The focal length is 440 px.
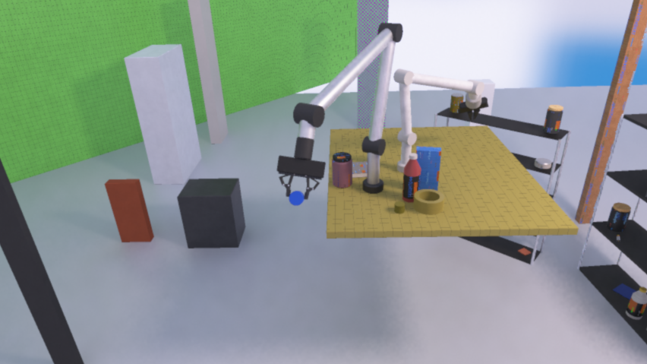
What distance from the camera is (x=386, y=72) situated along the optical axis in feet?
5.258

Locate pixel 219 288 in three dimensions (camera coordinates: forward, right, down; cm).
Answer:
(254.8, -60.5, 61.7)

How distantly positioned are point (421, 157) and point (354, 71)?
1.511 ft

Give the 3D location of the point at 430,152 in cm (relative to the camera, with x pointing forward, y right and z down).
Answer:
(165.4, 40.7, -11.2)

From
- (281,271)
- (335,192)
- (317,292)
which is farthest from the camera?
(281,271)

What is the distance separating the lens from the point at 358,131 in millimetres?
2376

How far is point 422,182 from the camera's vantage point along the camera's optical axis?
1.717 m

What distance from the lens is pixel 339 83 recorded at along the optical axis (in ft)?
4.479

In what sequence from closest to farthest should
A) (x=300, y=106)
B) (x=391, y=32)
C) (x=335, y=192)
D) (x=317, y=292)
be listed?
(x=300, y=106), (x=391, y=32), (x=335, y=192), (x=317, y=292)

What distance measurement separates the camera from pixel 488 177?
1.831m

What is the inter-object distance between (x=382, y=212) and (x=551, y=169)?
4.133 feet

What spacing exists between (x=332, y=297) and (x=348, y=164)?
1.001 m

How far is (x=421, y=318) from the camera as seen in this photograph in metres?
2.278

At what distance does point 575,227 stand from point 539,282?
116.0cm

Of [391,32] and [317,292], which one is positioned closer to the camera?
[391,32]

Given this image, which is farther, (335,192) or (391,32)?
(335,192)

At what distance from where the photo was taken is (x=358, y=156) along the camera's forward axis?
2068mm

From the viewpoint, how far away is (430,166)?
1681 millimetres

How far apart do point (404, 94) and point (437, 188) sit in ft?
1.309

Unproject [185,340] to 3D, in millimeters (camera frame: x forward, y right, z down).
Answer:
(2206, -692, 794)

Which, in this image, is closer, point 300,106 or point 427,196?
point 300,106

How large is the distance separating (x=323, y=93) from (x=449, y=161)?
34.91 inches

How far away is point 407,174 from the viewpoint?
1.622 m
